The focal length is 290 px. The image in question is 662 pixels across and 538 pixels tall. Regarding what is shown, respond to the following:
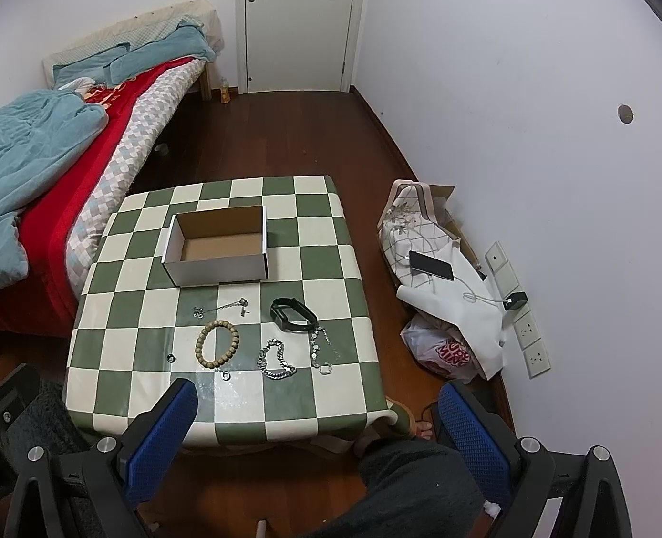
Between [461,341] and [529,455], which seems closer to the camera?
[529,455]

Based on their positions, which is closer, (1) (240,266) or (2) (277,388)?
(2) (277,388)

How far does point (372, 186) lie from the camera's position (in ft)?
4.79

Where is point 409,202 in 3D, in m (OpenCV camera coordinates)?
(0.271, -0.233, 0.980)

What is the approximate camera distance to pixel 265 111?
1.89 metres

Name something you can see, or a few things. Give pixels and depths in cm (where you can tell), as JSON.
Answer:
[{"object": "wooden bead bracelet", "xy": [217, 344]}, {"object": "phone", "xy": [432, 265], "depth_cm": 90.1}, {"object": "thin silver necklace", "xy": [323, 351]}, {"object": "green-and-white checkered table", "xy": [320, 279], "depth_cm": 53.3}, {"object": "black wristband", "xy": [294, 314], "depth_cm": 48.7}, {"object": "silver chain bracelet", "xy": [275, 360]}]

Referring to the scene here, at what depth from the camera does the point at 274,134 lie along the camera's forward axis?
1686 mm

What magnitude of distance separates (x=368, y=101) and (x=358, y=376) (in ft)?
6.80

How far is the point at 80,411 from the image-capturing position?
0.32 metres

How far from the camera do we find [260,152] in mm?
1546

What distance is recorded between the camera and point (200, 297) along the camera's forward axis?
1.585 ft

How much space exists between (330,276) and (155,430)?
0.48m

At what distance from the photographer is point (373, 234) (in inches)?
49.26

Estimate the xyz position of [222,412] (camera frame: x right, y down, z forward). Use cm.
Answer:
(-15.8, 20.8, 37.4)

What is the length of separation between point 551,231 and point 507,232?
18.7 centimetres

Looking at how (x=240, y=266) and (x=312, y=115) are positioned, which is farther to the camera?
(x=312, y=115)

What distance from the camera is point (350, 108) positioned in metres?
2.06

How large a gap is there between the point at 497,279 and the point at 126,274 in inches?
40.78
